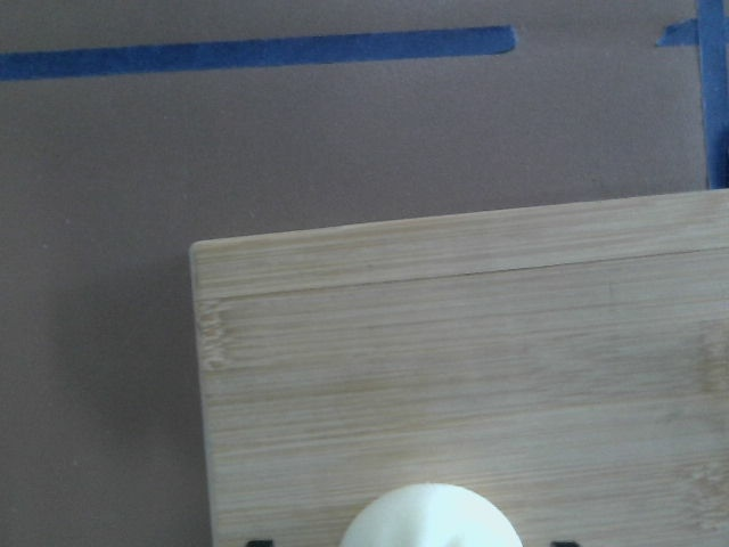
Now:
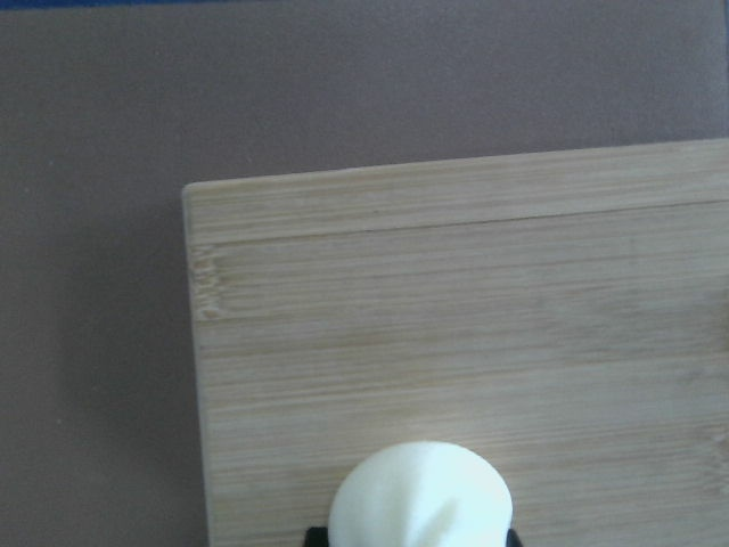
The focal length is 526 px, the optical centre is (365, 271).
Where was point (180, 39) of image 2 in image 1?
[187, 104]
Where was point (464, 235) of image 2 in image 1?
[452, 286]
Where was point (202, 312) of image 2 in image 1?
[208, 363]
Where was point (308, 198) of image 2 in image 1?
[306, 254]
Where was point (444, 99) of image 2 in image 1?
[434, 156]
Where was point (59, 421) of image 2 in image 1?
[77, 462]
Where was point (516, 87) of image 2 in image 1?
[501, 143]
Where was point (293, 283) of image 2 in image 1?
[293, 333]
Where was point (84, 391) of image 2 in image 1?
[100, 434]
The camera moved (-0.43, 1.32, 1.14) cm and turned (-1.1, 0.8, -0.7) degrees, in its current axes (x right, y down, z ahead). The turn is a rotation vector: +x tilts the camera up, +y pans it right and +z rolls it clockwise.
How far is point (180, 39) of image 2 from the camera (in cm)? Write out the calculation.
Match in image 1: (187, 104)
Lens distortion: small
Corrected for the turn = (187, 104) rotated by (1.1, -0.8, 0.7) degrees = (180, 90)
Parallax in y = 90 - 39 = 51 px
Pixels from centre = 90 - 271 = -181 px
Depth = (focal length * move down - pixels from centre * move ahead) / parallax = (526 * 1.32 - (-181) * 1.14) / 51 = (694.32 - (-206.34)) / 51 = 900.66 / 51 = 17.7 cm
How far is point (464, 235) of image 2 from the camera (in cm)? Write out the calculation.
Match in image 1: (452, 286)
Lens distortion: small
Corrected for the turn = (452, 286) rotated by (1.1, -0.8, 0.7) degrees = (444, 277)
Parallax in y = 277 - 235 = 42 px
Pixels from centre = 277 - 271 = 6 px
Depth = (focal length * move down - pixels from centre * move ahead) / parallax = (526 * 1.32 - 6 * 1.14) / 42 = (694.32 - 6.84) / 42 = 687.48 / 42 = 16.4 cm
